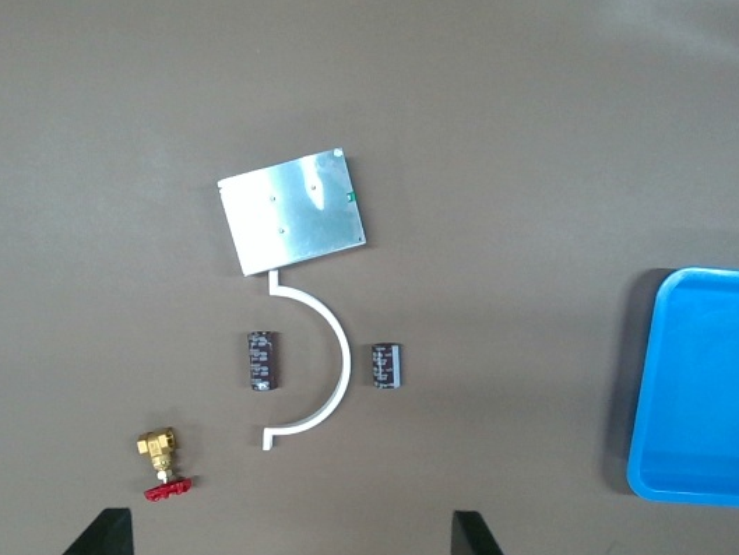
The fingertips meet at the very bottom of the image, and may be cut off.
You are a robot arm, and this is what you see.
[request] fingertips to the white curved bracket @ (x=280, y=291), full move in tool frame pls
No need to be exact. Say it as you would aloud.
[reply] left four centimetres, then up seven centimetres, then forward forty-two centimetres
